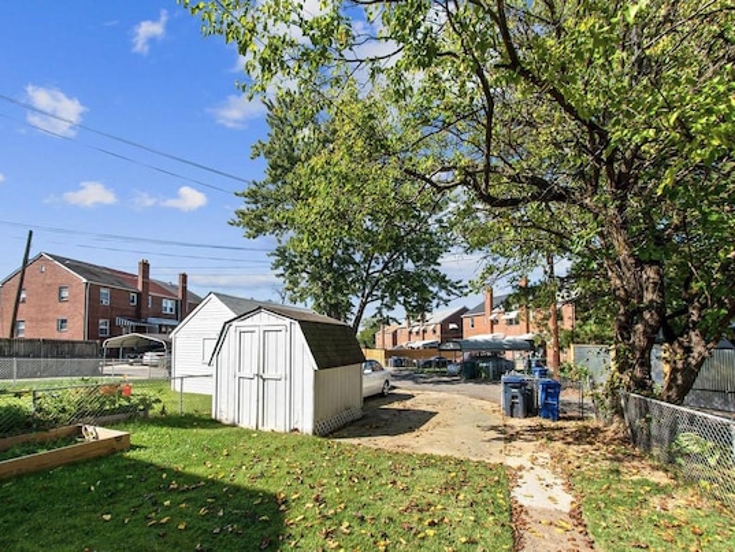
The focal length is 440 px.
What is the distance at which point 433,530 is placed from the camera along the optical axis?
5.01 meters

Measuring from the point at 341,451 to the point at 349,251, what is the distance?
1841 centimetres

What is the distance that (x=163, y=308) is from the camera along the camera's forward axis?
44.7 meters

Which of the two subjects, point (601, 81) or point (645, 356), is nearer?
point (601, 81)

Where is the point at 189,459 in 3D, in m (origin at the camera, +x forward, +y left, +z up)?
(7.70, 3.16, -3.25)

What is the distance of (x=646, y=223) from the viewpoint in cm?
790

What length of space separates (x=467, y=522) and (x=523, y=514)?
2.99 feet

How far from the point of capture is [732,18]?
664cm

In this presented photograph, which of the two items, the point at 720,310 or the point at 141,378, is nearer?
the point at 720,310

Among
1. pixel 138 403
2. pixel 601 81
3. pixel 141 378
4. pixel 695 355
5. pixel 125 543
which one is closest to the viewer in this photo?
pixel 125 543

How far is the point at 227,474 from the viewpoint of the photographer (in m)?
6.94

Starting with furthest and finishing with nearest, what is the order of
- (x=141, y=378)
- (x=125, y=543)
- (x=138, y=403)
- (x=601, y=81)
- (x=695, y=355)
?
(x=141, y=378), (x=138, y=403), (x=695, y=355), (x=601, y=81), (x=125, y=543)

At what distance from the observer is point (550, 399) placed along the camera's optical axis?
1289 cm

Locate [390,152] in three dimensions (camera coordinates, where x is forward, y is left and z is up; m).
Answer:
(8.79, -0.45, 2.44)

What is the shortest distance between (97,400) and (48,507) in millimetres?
5396

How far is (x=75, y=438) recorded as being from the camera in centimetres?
824

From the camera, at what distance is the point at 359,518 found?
533 cm

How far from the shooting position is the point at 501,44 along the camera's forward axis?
614 centimetres

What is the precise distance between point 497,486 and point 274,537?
3492mm

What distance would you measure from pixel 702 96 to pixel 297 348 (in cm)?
858

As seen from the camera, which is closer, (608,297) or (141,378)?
(608,297)

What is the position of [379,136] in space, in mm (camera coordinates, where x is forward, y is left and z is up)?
(9028, -240, 2844)

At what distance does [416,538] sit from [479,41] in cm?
551
